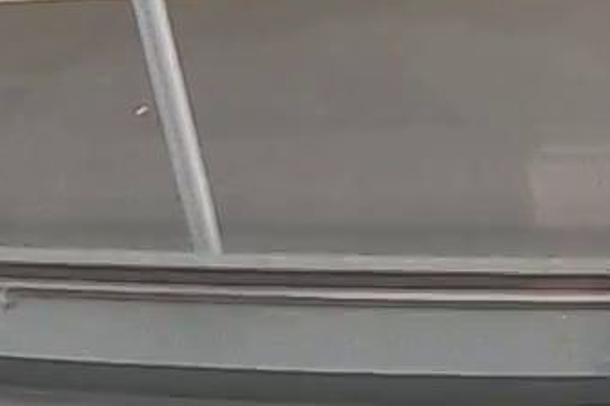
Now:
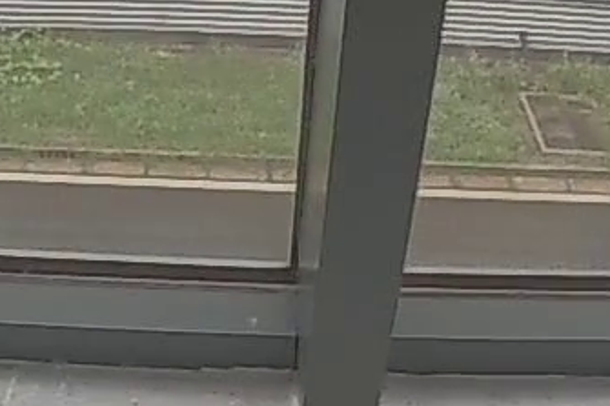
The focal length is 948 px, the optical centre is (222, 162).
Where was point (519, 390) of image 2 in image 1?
out of view
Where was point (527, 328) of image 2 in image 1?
out of view
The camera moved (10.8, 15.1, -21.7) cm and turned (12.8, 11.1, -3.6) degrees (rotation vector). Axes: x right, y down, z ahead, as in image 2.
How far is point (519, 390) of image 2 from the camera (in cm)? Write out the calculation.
In image 1: out of view, so can't triangulate
Estimated depth: about 84.8 cm
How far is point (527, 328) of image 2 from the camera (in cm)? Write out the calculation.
In image 1: out of view, so can't triangulate
Estimated depth: about 85.3 cm
